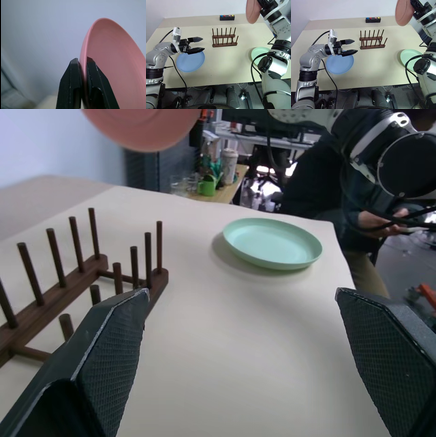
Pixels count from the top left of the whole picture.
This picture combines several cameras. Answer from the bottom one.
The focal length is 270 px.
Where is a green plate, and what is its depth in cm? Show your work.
Pixel: (272, 243)
Endpoints: (223, 232), (319, 256)
Apparent size = sqrt((319 - 223)**2 + (256 - 232)**2) = 99 px
Physical size ~ 18.8 cm
Depth = focal length * physical size / apparent size = 270 * 18.8 / 99 = 51.3 cm
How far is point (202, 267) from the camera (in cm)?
44.8
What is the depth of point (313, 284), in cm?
43.8
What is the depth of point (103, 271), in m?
0.392
